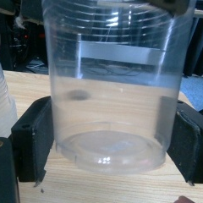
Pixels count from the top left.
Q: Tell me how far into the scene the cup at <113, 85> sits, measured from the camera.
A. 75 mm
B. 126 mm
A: A. 75 mm
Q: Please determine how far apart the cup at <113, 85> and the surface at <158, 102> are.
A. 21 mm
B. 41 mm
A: A. 21 mm
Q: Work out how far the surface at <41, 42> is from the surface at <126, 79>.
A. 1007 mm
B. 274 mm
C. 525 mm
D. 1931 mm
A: D. 1931 mm
